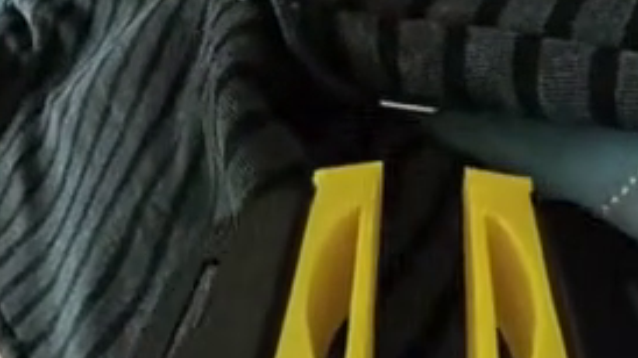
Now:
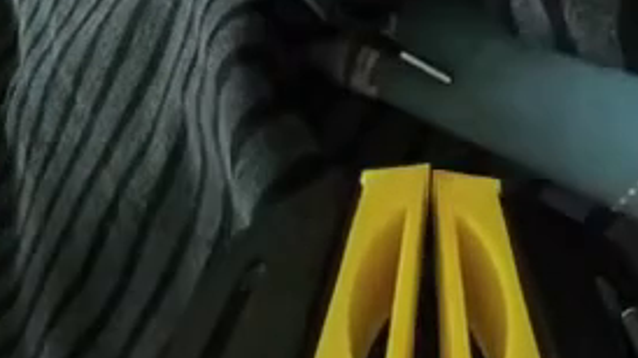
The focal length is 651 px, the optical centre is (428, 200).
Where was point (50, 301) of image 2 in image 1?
[80, 297]
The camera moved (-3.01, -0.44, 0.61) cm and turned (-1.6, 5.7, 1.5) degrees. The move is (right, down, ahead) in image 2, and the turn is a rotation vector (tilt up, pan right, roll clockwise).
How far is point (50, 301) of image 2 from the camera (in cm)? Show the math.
Match in image 1: (80, 297)
Lens distortion: too large to triangulate
Depth by eye ≈ 35.1 cm
